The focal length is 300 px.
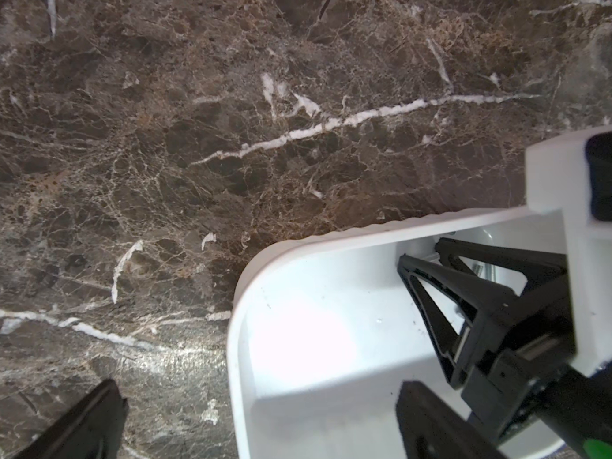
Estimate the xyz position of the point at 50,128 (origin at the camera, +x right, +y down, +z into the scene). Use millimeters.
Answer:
(-146, -54, 150)

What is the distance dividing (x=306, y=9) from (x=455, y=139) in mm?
143

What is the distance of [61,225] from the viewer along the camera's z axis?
0.517 ft

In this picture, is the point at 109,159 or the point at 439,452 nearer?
the point at 439,452

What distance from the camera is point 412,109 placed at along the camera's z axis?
23.1 cm

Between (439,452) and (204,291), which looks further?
(204,291)

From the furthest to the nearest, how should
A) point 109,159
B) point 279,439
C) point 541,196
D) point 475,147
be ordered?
point 475,147 → point 279,439 → point 109,159 → point 541,196

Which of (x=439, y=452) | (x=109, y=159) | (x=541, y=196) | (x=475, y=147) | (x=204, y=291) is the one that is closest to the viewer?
(x=439, y=452)

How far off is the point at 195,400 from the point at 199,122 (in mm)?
179

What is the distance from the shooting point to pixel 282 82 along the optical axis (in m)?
0.194

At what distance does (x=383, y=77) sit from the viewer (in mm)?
219

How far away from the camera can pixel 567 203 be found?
0.131 meters

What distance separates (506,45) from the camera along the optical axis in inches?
9.92

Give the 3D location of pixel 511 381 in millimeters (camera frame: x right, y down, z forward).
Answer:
(86, 61, 142)

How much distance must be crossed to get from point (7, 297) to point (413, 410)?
217mm

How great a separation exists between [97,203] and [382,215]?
0.641ft

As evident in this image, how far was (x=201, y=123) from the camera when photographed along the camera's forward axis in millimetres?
179

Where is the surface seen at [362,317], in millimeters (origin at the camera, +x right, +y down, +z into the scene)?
(41, 63, 239)

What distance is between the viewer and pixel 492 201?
10.61 inches

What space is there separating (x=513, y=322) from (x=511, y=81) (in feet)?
0.633

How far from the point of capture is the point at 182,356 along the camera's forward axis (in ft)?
0.639

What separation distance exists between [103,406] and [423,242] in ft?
0.751

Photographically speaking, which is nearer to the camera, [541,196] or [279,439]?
[541,196]
